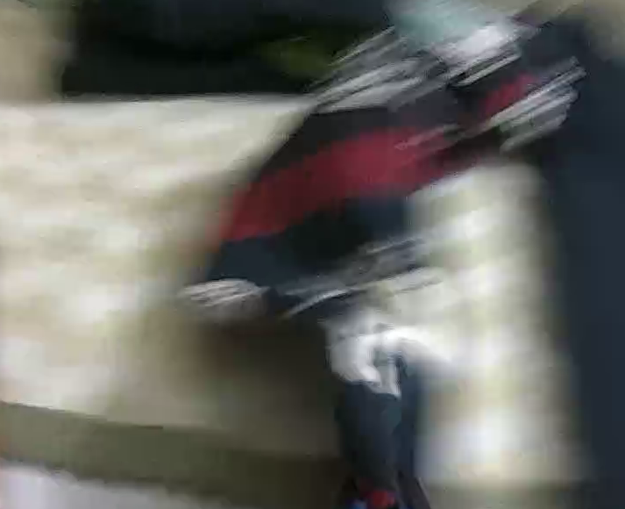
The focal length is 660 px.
the surface at (x=455, y=378) camera depth ... 20.5 cm.
the surface at (x=42, y=435) distance from viewpoint ... 17.4 cm.
the surface at (x=302, y=241) compared to the surface at (x=50, y=150), nearer ... The surface at (x=302, y=241).
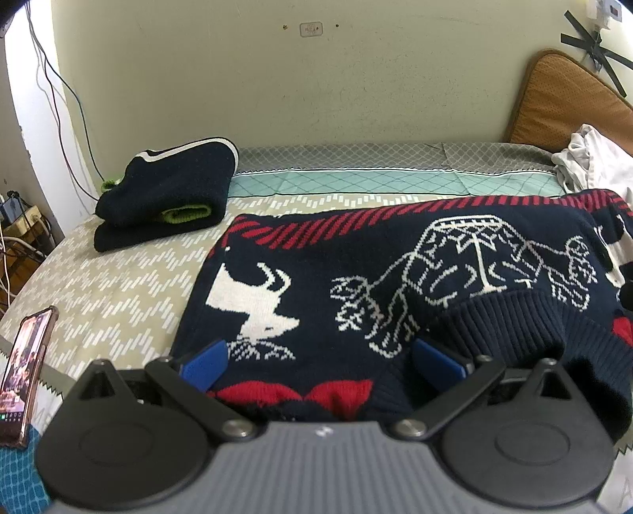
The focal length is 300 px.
the surface at (x=343, y=176) camera depth ... 35.9 cm.
the surface at (x=470, y=205) distance from viewpoint ... 17.2 cm.
the surface at (x=182, y=230) compared to the surface at (x=173, y=77), nearer ... The surface at (x=182, y=230).
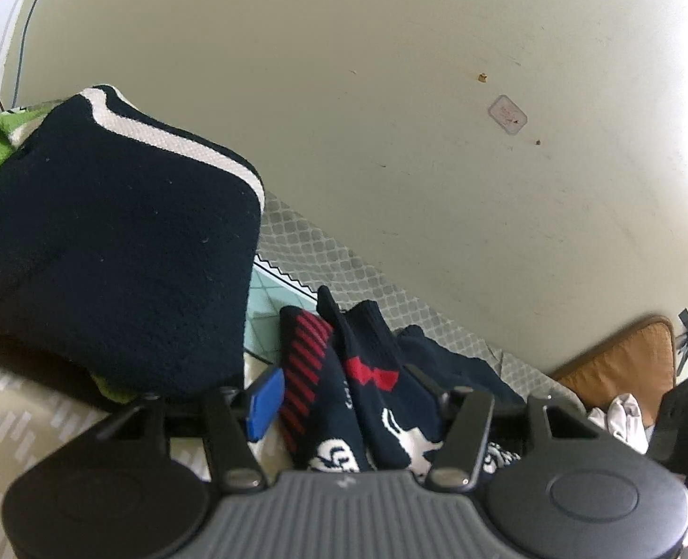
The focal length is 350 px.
the surface at (x=210, y=279) camera depth ... 15.3 cm.
the surface at (x=616, y=196) distance from viewpoint ... 27.1 cm.
the surface at (x=258, y=164) compared to the surface at (x=195, y=541), nearer ... The surface at (x=195, y=541).
